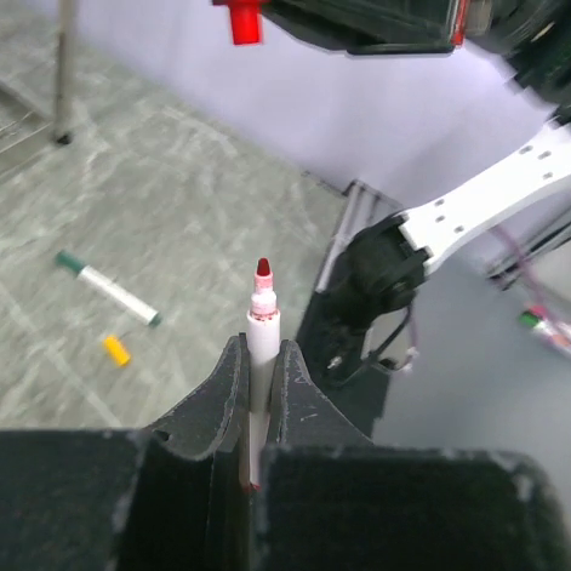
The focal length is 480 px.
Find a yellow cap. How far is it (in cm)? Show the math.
Position in the image: (114, 346)
Edges: (107, 337), (126, 364)
Span in the image = sqrt((126 - 107)^2 + (364 - 337)^2) = 33 px
Actual span ≈ 3.2 cm
Depth = focal length * actual span / span in the image = 480 * 3.2 / 33 = 46.5 cm
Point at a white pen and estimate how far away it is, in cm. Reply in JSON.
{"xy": [262, 333], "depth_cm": 12.4}
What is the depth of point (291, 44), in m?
0.682
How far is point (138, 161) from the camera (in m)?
0.613
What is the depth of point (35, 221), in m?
0.496
